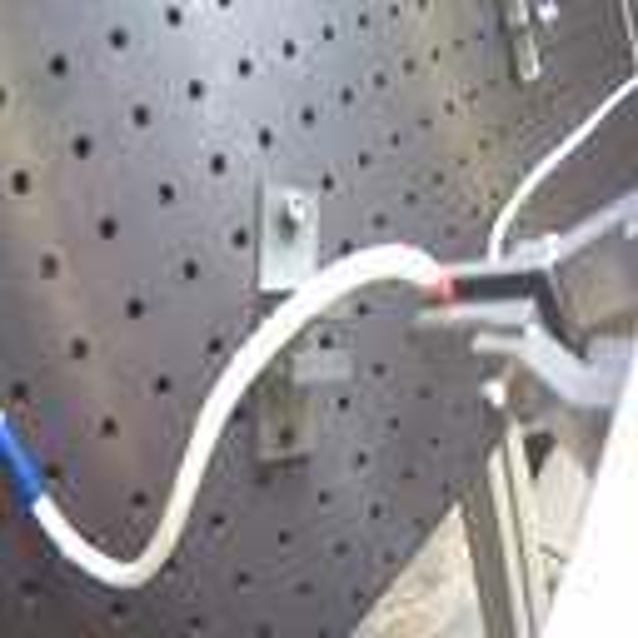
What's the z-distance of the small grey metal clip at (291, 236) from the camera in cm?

22.2

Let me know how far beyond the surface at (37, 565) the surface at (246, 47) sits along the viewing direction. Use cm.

4.7

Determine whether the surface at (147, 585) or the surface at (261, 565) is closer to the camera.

surface at (147, 585)

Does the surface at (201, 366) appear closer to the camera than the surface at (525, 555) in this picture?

yes

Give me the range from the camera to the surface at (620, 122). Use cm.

45.3

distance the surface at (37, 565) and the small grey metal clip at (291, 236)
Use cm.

14.2

